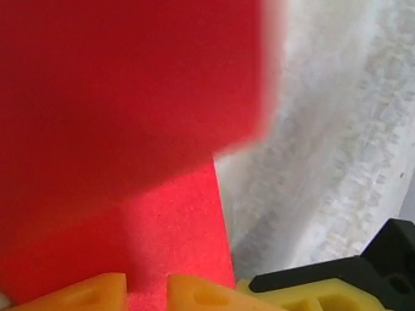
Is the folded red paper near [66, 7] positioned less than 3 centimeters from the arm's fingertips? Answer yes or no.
no
